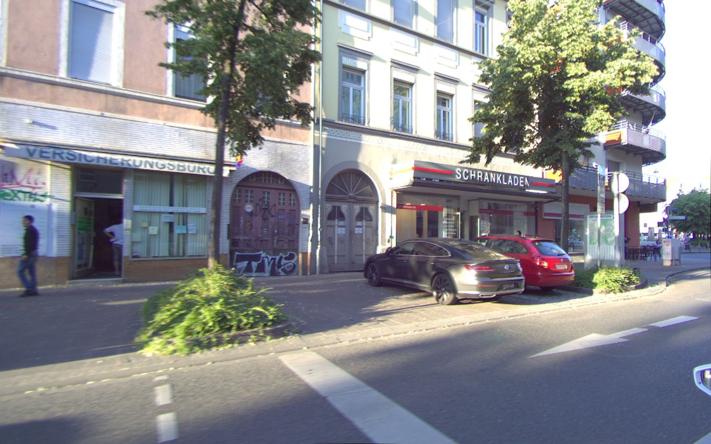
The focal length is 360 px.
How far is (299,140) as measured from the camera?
12.8 meters

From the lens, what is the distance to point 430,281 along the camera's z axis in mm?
8503

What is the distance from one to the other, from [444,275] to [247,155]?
293 inches

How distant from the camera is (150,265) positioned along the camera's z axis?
34.4 ft

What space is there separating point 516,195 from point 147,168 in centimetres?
1543

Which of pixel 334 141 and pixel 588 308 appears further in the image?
pixel 334 141

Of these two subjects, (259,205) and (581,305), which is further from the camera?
(259,205)

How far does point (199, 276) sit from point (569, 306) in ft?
25.1

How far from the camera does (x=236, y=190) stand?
39.3ft

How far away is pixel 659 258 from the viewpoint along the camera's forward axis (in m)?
19.6

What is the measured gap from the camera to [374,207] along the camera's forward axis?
48.1ft

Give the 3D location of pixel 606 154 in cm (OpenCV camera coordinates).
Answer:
(1545, -420, 2273)

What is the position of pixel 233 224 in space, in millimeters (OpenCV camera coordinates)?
(-4093, -22, 11920)

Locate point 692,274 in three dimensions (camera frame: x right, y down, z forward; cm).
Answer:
(1329, 190, 1449)

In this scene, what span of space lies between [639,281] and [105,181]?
64.4ft

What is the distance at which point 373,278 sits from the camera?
414 inches

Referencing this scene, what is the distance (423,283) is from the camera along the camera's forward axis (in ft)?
28.2

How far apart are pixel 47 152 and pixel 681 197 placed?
62.0 m

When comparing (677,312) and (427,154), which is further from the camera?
(427,154)

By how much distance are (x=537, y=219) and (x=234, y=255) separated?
1564cm

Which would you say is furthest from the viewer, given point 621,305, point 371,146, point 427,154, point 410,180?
point 427,154

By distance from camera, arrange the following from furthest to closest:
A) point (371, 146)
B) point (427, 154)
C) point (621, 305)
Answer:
point (427, 154), point (371, 146), point (621, 305)

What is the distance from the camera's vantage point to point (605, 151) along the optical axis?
74.8 feet
